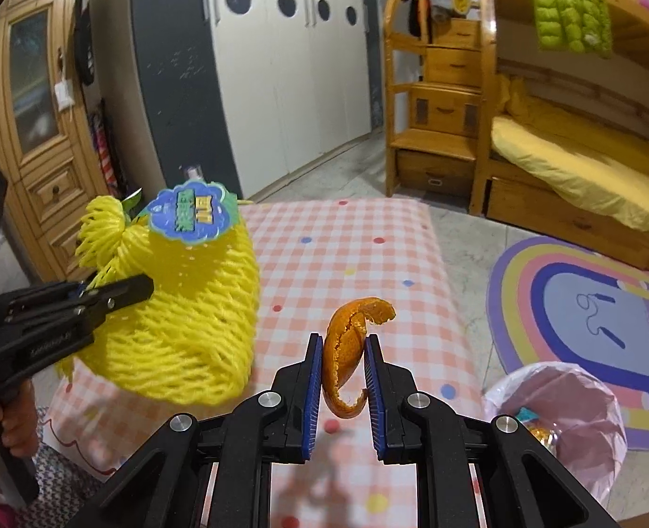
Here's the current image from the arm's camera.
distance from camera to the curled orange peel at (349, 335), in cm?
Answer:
I'd estimate 12.7 cm.
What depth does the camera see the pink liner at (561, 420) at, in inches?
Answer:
I'd say 13.1 in.
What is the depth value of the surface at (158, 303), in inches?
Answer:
The surface at (158, 303) sits about 6.6 in away.
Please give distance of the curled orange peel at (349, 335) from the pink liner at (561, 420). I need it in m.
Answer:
Straight line: 0.519 m.
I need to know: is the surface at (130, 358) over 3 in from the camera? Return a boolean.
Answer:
true
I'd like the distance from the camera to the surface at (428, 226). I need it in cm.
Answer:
43.0 cm.
